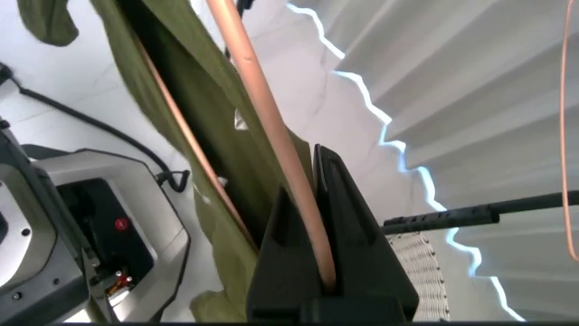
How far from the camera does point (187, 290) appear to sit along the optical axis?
0.96 m

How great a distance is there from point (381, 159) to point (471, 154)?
37.1cm

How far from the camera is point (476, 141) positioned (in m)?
1.12

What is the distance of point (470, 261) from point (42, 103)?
187.2 cm

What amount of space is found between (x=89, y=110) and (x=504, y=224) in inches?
65.37

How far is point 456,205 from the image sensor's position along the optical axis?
1.35 m

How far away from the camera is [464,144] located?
1150 mm

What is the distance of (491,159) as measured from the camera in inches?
44.38

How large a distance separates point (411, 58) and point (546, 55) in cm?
44.1

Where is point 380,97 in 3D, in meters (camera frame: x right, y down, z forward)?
(0.443, -0.315, 1.396)

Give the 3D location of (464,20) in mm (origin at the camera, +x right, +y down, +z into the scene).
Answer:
(592, -478, 968)

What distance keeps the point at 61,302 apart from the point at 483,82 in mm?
1232

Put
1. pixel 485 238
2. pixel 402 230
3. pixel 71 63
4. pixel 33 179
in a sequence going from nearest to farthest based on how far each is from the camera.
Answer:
pixel 33 179 → pixel 402 230 → pixel 71 63 → pixel 485 238

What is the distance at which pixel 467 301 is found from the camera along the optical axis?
1350 millimetres

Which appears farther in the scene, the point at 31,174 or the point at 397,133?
the point at 397,133

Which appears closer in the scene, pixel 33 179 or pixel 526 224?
pixel 33 179

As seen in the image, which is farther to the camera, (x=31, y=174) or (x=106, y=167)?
(x=106, y=167)

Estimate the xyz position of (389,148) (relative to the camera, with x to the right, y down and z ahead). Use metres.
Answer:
(0.497, -0.075, 1.429)

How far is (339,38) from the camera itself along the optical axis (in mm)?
1433

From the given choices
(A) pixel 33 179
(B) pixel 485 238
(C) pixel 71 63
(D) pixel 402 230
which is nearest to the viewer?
(A) pixel 33 179

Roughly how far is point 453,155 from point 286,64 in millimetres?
836

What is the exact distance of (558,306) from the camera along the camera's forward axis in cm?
119.6

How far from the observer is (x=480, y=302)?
1.37 metres
